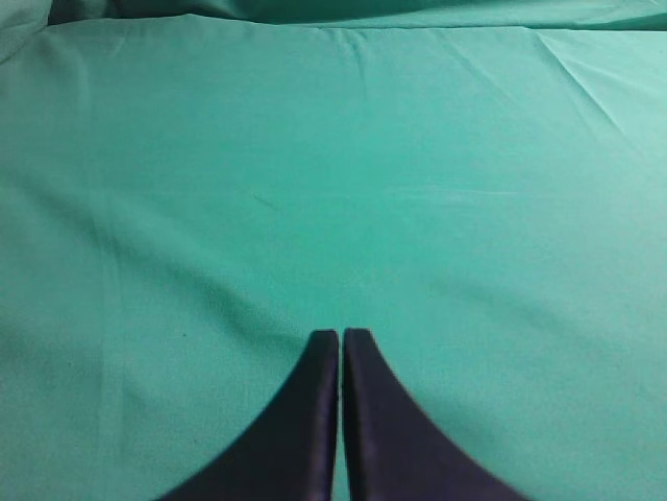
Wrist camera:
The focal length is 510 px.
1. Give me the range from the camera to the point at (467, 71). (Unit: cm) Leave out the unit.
47.3
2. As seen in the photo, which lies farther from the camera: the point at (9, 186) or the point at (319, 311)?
point at (9, 186)
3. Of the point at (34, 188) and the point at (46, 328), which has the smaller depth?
point at (46, 328)
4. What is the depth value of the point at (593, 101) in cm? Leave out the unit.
45.0
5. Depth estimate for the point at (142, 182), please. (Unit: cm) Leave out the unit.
33.9
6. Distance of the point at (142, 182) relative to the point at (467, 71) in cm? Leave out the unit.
30.5
